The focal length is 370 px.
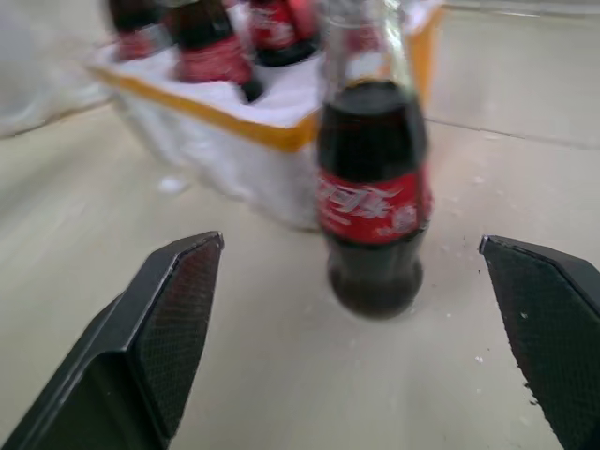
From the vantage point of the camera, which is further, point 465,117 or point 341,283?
point 465,117

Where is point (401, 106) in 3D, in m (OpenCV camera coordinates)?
(0.039, -0.043, 0.136)

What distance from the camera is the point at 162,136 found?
0.29 metres

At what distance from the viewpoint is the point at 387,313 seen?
0.21m

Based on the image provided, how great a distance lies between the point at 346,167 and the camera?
14.5 cm

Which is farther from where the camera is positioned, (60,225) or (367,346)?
(60,225)

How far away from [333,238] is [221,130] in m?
0.10

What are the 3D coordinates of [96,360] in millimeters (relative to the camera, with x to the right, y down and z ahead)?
(-30, 20, 55)

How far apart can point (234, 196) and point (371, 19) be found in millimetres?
182

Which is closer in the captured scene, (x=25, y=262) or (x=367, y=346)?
(x=367, y=346)

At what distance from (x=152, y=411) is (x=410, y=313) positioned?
175mm

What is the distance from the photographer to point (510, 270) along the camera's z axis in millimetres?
88

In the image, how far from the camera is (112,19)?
282 millimetres

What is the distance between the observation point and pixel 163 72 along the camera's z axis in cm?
26.3

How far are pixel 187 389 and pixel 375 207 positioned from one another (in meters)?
0.10

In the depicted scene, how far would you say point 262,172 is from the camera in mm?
219

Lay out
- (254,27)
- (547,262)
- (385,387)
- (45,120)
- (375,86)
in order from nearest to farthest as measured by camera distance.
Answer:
(547,262), (375,86), (385,387), (254,27), (45,120)

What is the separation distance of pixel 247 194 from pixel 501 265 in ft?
0.64

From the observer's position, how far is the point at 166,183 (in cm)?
32.6

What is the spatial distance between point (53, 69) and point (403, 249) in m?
0.46

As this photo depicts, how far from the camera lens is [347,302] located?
21.6cm

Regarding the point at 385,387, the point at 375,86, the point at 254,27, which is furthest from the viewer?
the point at 254,27

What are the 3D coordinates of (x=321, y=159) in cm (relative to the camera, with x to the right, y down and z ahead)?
(1.0, -2.6, 15.2)
